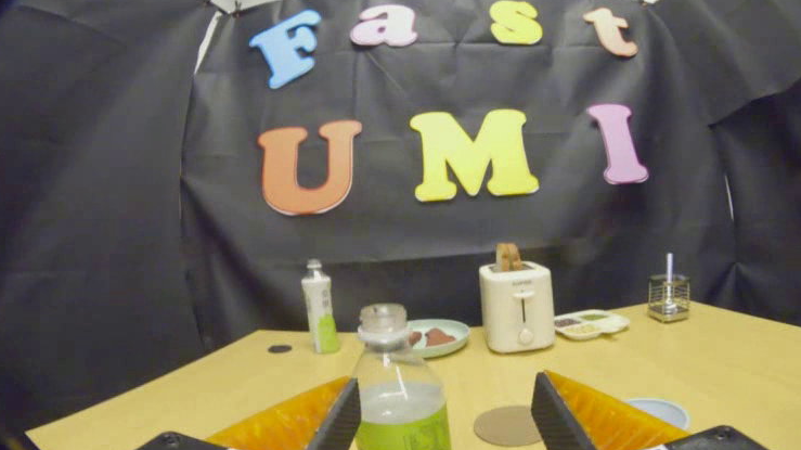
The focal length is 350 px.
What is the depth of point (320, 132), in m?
0.936
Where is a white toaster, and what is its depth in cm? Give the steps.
Position in the image: (518, 296)
Opposite edges: (482, 309), (552, 304)
Span in the image = √((552 - 482)² + (309 - 304)²) = 70 px
Real span ≈ 12.4 cm
Distance = focal length × real span / span in the image = 350 × 12.4 / 70 = 62.0 cm
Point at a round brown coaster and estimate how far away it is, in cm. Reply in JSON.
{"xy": [504, 426], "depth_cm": 32.2}
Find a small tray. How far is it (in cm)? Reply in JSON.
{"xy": [585, 323], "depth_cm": 66.9}
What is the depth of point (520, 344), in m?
0.581
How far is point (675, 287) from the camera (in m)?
0.629
